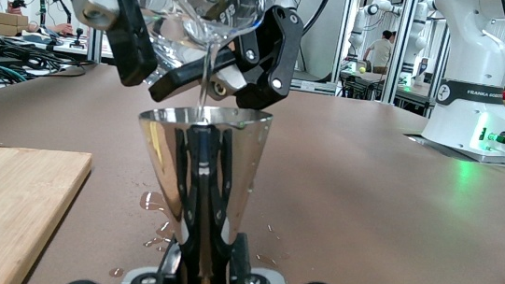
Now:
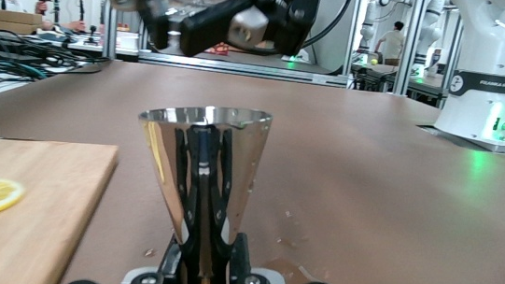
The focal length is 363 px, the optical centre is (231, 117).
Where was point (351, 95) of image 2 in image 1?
[339, 103]
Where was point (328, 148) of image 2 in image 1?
[314, 157]
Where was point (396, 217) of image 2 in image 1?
[382, 231]
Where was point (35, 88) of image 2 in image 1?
[9, 91]
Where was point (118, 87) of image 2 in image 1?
[100, 91]
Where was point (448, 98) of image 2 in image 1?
[435, 107]
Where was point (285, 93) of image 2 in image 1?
hidden
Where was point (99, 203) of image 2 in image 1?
[66, 215]
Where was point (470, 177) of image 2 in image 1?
[458, 188]
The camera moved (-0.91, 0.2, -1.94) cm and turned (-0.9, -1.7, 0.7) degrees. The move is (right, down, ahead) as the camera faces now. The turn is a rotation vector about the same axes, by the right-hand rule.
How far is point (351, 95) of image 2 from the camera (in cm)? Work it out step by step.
In image 1: (339, 103)
Lens distortion: small
Corrected for the turn = (339, 103) rotated by (0.9, 1.7, -0.7) degrees = (351, 96)
Shift in y = 96 - 95 = 1 px, too small to triangulate
Estimated depth ≈ 130.5 cm
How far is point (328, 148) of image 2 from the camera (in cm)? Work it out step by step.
In image 1: (314, 157)
Lens distortion: small
Corrected for the turn = (314, 157) rotated by (0.9, 1.7, -0.7) degrees = (326, 150)
Shift in x = 326 - 328 = -2 px, too small to triangulate
Estimated depth ≈ 61.2 cm
